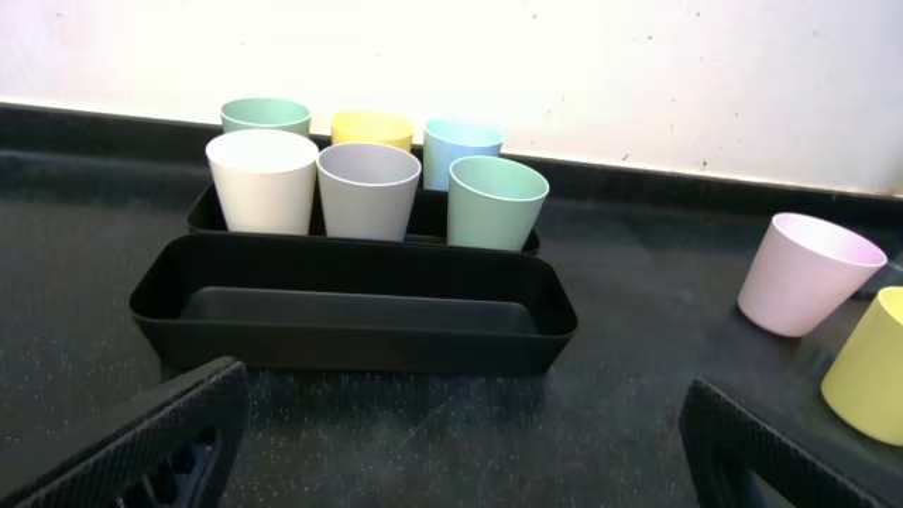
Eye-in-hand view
- the pink cup near <816, 260> / the tray near <287, 302> larger: the tray
- the pink cup near <816, 260> observed depth: 34cm
- less depth (the yellow cup near <387, 122> vs the teal cup near <518, 188>): the teal cup
- the tray near <287, 302> to the teal cup near <518, 188> straight line: 20cm
- viewer distance to the tray near <287, 302>: 32cm
- object width the teal cup near <518, 188>: 7cm
